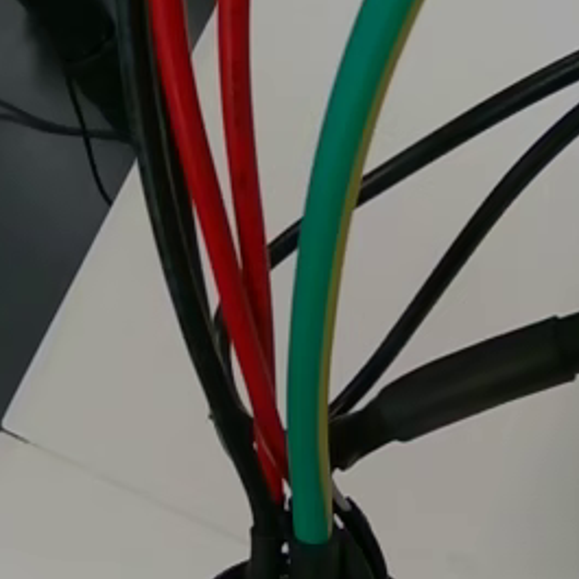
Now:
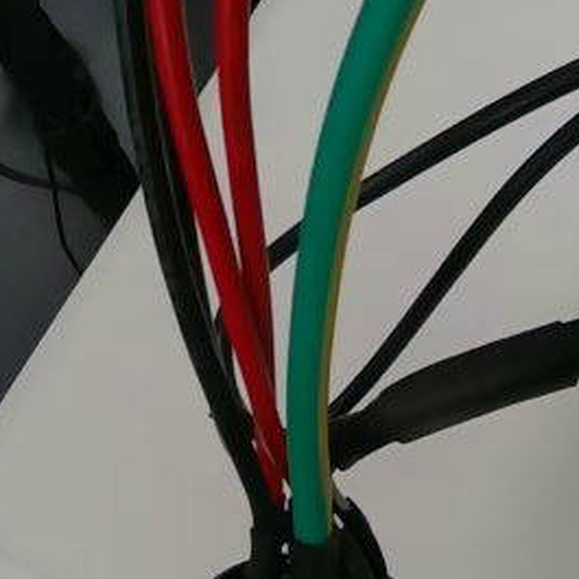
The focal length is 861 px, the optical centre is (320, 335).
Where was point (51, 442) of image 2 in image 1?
[106, 351]
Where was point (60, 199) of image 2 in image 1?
[92, 144]
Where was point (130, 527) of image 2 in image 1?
[191, 428]
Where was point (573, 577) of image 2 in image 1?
out of view
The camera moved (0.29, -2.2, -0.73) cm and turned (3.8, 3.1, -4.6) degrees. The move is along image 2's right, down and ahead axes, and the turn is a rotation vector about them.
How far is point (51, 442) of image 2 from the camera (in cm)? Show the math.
Same point in image 1: (106, 351)
Lens distortion: small
Corrected for the turn = (106, 351) rotated by (-3.8, -3.1, 4.6) degrees = (52, 389)
Parallax in y = 389 - 442 = -53 px
Pixels from centre = 389 - 335 = 54 px
Depth = (focal length * move down - pixels from centre * move ahead) / parallax = (861 * (-2.2) - 54 * (-0.73)) / (-53) = (-1894.2 - (-39.42)) / (-53) = -1854.78 / (-53) = 35.0 cm
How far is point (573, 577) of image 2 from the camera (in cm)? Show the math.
Same point in image 1: out of view, so can't triangulate
Estimated depth ≈ 30.6 cm
